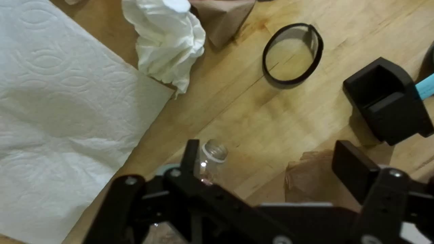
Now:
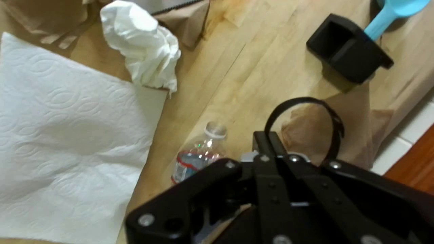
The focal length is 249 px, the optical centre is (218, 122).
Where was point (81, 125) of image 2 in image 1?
[61, 100]
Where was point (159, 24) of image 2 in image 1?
[190, 9]
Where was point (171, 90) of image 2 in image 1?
[179, 91]
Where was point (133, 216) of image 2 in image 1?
on the gripper
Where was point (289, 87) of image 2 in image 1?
[310, 125]
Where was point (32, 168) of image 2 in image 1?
out of view
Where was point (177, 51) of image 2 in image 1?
[201, 47]
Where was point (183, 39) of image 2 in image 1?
[211, 36]
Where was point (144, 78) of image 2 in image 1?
[153, 67]
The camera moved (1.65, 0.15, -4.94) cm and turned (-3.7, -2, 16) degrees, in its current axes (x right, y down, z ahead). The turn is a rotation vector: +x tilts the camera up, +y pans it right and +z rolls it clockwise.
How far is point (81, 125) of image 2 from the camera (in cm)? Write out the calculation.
Match in image 1: (61, 100)
Lens distortion: small
With the camera's turn undone = (61, 100) rotated by (3.7, 2, -16) degrees = (70, 127)
Shift in x = 70 - 81 = -11 px
Pixels from centre = 70 - 218 = -148 px
Depth = (focal length * move right - pixels from centre * move ahead) / shift = (249 * 1.65 - (-148) * (-4.94)) / (-11) = (410.85 - 731.12) / (-11) = -320.27 / (-11) = 29.1 cm
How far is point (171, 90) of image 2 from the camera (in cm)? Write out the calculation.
Match in image 1: (179, 91)
Lens distortion: small
With the camera's turn undone = (179, 91) rotated by (3.7, 2, -16) degrees = (178, 86)
Shift in x = 178 - 171 = 7 px, too small to triangulate
Depth by eye ~ 29.5 cm
